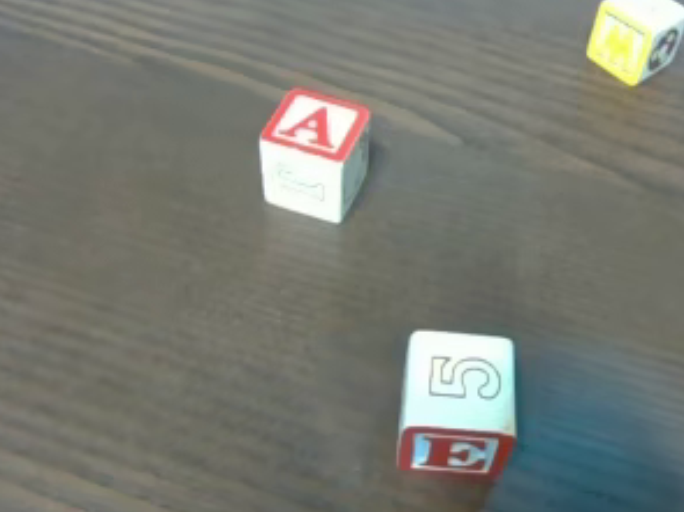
**Question:** From where this photo was taken, how far away is pixel (460, 242)? No need to be exact. Reply in plain English.
**Answer:** About 272 mm.

**Question:** Give the depth of pixel (8, 12) relative to the camera. No need to be exact. Reply in plain English.
**Answer:** Maybe 349 mm.

**Question:** Measure how far pixel (474, 260) and pixel (103, 392) are from each other. No need to be exact. Reply in plain English.
**Answer:** The distance is about 127 mm.

**Question:** depth of pixel (474, 260)
No need to be exact. Reply in plain English.
**Answer:** It's 267 mm away.

**Question:** Hey, which is nearer the camera, pixel (481, 66) or pixel (244, 216)? Reply in plain English.
**Answer:** The closer one is pixel (244, 216).

**Question:** What's the camera's distance to pixel (518, 441)? No need to be exact. Reply in plain English.
**Answer:** Roughly 222 mm.

**Question:** distance pixel (460, 242) and pixel (244, 216)
No need to be exact. Reply in plain English.
**Answer:** Approximately 77 mm.

